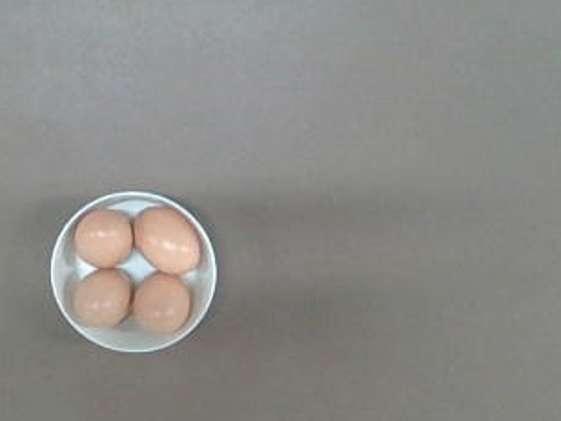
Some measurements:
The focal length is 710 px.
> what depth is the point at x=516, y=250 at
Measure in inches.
23.1 inches
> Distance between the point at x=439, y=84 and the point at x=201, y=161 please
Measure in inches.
7.5 inches
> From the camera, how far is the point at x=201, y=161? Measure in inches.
21.2 inches
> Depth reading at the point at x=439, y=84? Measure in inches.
21.9 inches
